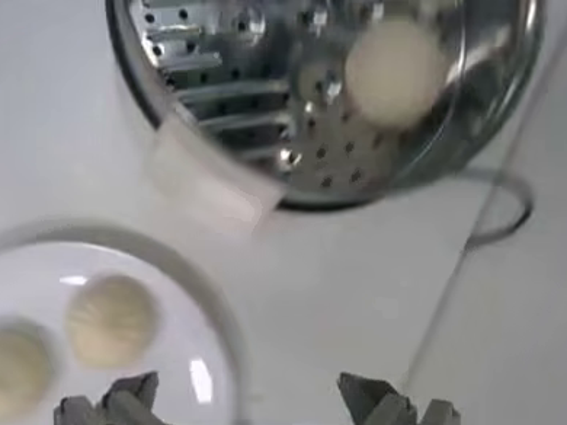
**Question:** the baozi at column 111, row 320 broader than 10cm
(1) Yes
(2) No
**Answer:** (2) No

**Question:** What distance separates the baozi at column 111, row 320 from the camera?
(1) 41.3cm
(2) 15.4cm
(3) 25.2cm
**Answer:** (1) 41.3cm

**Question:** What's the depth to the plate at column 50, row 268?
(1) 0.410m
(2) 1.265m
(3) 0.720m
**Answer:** (1) 0.410m

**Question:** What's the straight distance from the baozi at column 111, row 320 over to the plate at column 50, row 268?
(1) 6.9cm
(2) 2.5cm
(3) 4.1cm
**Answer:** (1) 6.9cm

